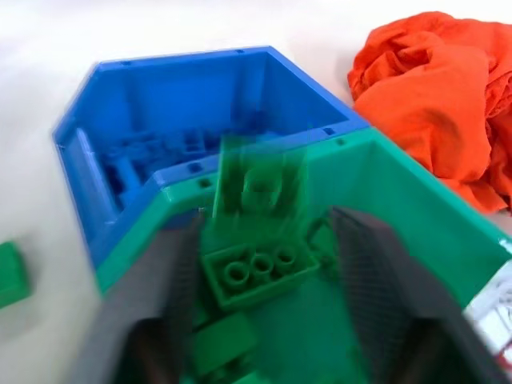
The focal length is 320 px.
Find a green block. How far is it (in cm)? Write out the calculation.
Position in the image: (14, 288)
Edge pixels: (15, 246), (15, 302)
Size in pixels = 302 - 246 = 56 px
True size ~ 3.0 cm
Depth = focal length * true size / size in pixels = 320 * 3.0 / 56 = 17.1 cm
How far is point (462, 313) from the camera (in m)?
0.060
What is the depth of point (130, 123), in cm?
22.4
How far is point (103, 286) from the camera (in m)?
0.138
